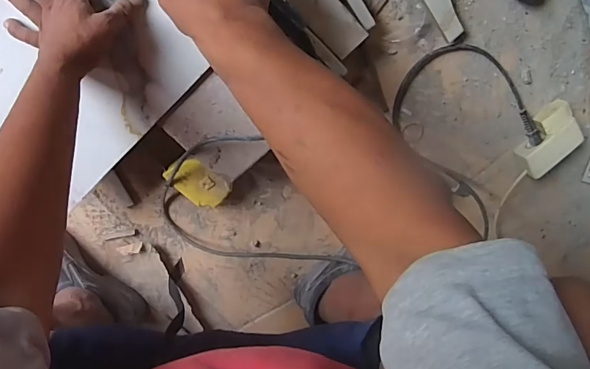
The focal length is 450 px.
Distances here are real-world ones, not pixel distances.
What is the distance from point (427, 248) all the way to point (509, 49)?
0.425 metres

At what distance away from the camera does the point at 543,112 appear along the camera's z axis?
0.584m

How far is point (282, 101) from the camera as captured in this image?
314 mm

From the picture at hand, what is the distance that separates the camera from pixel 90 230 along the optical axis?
25.16 inches

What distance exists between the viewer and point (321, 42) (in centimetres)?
47.6

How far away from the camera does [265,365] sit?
11.62 inches

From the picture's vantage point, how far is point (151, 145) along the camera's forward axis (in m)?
0.585

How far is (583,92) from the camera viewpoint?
2.005ft

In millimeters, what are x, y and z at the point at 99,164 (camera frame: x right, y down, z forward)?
(-234, -22, 508)

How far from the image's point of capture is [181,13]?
0.339 m

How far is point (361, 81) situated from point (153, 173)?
1.008 ft

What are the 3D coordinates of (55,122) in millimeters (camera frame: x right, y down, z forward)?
(-192, -48, 326)

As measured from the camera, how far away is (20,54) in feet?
1.426

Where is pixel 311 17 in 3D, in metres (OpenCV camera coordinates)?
(0.023, -0.184, 0.481)
